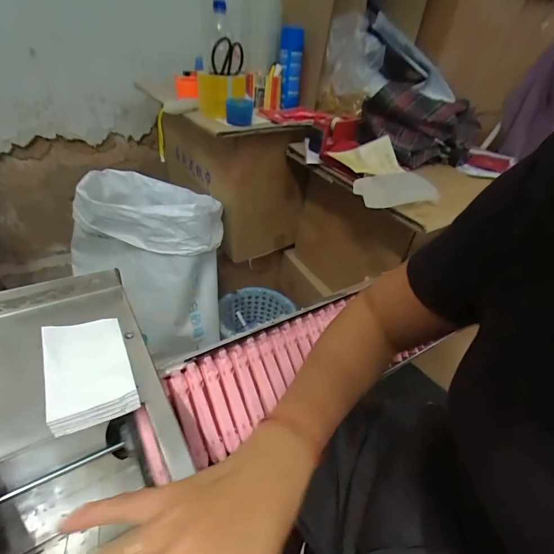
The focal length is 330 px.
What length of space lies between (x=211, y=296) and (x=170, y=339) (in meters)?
0.156

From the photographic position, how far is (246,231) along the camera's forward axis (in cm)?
103.3

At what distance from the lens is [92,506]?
20.2 cm

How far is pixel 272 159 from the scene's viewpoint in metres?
0.878

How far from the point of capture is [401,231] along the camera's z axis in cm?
74.4

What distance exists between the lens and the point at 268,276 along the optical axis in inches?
48.64

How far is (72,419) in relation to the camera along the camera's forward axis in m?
0.264

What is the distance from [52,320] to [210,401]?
0.689ft

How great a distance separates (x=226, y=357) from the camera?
0.396 meters

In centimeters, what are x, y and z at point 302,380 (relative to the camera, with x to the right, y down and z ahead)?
(2.2, 9.0, 28.7)

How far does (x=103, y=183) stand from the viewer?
0.942 meters

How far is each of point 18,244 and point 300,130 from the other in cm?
133.6

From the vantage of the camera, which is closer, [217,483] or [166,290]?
[217,483]

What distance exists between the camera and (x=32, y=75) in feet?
3.717

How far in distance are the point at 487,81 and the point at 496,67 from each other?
44mm

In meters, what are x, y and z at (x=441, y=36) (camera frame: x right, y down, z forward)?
(0.533, -0.782, 1.075)

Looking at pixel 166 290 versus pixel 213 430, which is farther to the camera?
pixel 166 290

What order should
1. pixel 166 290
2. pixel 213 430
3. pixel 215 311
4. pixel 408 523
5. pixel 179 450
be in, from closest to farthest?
pixel 179 450, pixel 408 523, pixel 213 430, pixel 166 290, pixel 215 311

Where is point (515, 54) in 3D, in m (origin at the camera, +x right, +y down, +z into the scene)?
(0.822, -0.766, 1.142)

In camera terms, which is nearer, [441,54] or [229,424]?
[229,424]

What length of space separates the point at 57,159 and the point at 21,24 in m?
0.444

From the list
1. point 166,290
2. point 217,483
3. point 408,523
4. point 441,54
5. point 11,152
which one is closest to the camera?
point 217,483

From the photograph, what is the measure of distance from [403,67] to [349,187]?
0.617 m
